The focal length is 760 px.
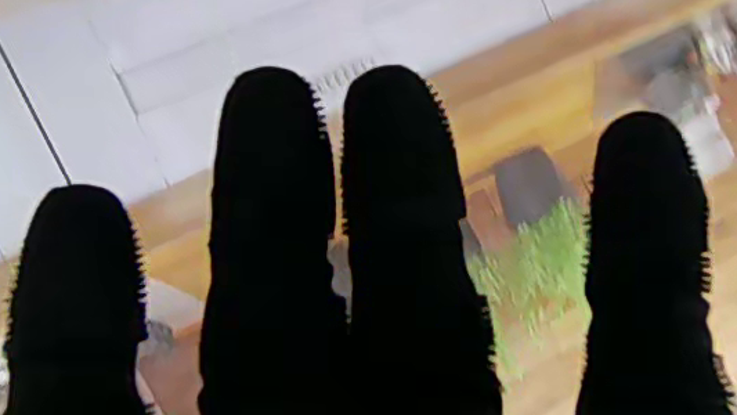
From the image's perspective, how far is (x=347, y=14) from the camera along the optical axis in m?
0.515

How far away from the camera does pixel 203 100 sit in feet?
1.614

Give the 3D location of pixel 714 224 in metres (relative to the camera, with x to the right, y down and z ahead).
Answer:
(0.276, 0.013, 0.587)

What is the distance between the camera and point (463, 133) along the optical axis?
1.778 feet

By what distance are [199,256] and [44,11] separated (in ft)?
0.577

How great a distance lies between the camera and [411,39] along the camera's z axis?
0.531m

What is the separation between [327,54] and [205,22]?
83 millimetres

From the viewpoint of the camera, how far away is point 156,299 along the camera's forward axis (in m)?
0.496

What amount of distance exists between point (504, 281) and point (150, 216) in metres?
0.245

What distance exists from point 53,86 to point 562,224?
0.352 meters

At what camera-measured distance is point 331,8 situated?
0.511 m

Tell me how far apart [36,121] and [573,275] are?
1.217ft

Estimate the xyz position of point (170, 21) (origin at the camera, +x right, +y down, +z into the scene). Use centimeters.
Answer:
(-12.3, -11.8, 47.6)

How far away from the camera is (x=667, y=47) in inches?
23.23

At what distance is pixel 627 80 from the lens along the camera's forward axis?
1.899 ft

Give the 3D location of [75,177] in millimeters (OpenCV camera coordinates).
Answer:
(-178, -19, 472)

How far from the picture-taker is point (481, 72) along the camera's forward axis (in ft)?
1.797
